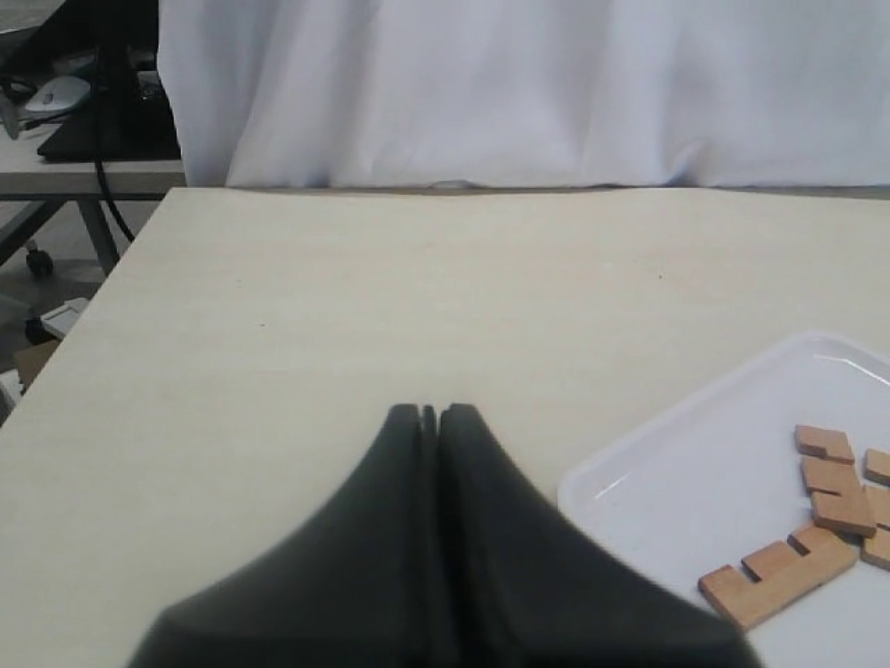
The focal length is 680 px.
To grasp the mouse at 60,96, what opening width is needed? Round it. In reality, the mouse at 60,96 is 6 cm wide.
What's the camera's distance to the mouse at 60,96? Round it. Relative to the camera, the mouse at 60,96 sits at a depth of 72 cm.
